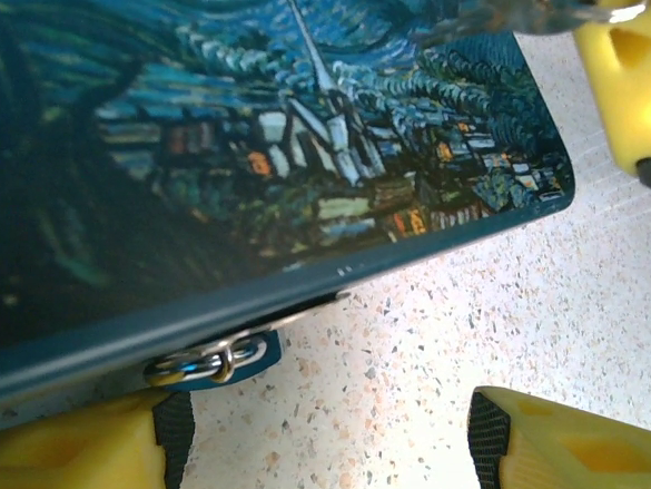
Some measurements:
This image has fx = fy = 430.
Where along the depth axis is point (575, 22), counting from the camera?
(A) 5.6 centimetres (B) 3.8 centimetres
A
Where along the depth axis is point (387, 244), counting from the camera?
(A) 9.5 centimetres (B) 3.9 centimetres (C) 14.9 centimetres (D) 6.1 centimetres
D
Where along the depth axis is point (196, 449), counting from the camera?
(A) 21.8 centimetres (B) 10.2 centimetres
B
